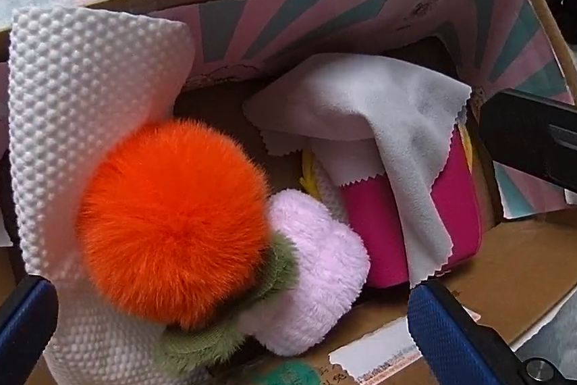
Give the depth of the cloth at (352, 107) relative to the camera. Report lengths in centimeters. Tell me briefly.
The cloth at (352, 107) is at a depth of 16.1 cm.
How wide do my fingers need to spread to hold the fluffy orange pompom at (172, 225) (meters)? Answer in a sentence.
The breadth of the fluffy orange pompom at (172, 225) is about 0.063 m.
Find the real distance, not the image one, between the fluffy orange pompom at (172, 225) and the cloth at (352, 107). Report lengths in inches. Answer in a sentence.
The estimated distance from the cloth at (352, 107) to the fluffy orange pompom at (172, 225) is 3.3 in.
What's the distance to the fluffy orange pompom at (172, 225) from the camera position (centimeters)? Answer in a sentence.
The z-distance from the camera to the fluffy orange pompom at (172, 225) is 13.0 cm.
